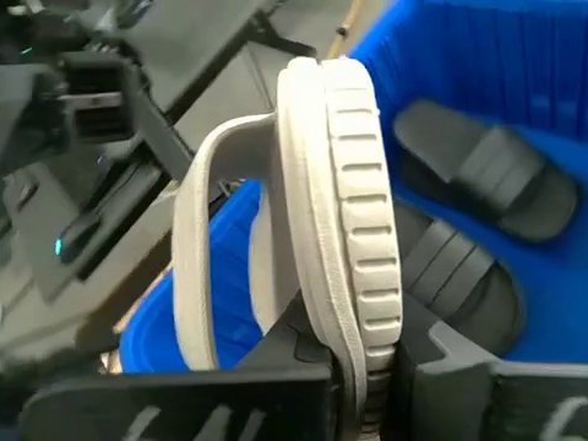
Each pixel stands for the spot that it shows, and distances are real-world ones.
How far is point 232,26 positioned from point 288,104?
2.888 ft

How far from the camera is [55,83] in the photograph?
275 millimetres

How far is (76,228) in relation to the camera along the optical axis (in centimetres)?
85.5

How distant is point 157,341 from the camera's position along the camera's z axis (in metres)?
0.450

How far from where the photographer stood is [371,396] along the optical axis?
73 mm

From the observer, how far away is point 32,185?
1091 mm

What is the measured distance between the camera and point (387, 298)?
0.227 ft

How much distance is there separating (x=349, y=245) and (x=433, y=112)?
0.476 metres

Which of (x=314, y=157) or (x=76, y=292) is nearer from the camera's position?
(x=314, y=157)

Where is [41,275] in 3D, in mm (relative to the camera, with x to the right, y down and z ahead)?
(-542, 117, 868)

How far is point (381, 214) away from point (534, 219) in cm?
41.6

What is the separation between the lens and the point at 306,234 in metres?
0.071

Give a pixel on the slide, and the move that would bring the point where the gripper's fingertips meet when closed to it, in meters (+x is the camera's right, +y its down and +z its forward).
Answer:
[336, 210], offset (-0.007, -0.021, -0.036)

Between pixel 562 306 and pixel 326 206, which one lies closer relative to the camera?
pixel 326 206

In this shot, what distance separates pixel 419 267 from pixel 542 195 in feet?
0.541

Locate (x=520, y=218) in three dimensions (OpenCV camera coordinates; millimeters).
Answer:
(242, -2, 414)

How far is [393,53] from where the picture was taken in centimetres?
49.4

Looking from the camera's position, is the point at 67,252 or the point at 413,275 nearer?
the point at 413,275
